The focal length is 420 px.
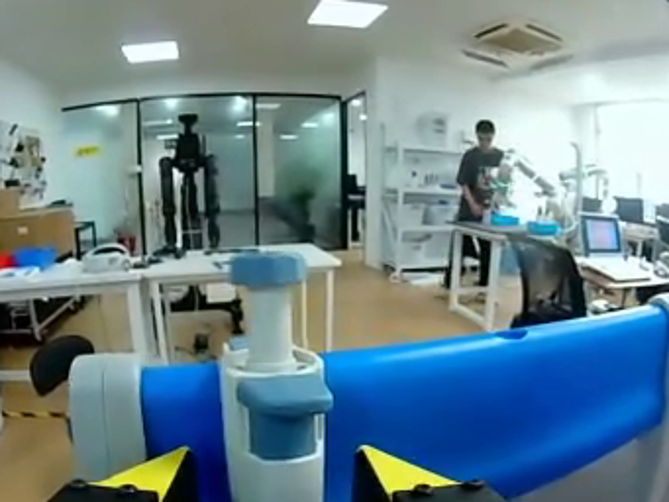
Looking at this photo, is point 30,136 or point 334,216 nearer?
point 30,136

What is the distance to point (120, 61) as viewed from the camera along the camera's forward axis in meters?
4.09

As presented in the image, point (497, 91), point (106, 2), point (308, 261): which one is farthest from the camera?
point (497, 91)

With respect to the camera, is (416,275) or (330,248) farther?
(330,248)

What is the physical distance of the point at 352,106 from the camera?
5663 millimetres

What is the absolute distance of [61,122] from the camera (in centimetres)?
466.8

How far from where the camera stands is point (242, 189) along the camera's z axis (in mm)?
5611

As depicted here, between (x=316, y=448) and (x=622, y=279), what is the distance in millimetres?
1976

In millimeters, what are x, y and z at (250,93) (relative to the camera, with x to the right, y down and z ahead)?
(-1100, -2216, 5417)

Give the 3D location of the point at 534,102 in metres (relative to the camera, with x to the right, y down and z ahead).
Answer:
(2.770, -2.055, 4.987)

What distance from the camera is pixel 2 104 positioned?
296.1 cm

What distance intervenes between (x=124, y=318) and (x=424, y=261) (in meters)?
3.16

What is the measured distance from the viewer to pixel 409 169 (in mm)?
4562

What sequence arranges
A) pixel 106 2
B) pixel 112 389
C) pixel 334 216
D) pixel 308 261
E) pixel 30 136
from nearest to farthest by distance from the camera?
pixel 112 389 → pixel 308 261 → pixel 106 2 → pixel 30 136 → pixel 334 216

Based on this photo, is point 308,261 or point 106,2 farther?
point 106,2

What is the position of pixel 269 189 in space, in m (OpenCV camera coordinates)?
(-0.882, -0.866, 5.712)

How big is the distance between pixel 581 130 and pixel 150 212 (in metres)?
6.36

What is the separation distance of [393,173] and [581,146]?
2.33 metres

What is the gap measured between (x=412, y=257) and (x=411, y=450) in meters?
4.53

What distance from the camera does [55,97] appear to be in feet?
14.44

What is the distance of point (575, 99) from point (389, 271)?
3800 millimetres

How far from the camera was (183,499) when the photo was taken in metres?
0.08

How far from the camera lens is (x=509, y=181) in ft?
8.66
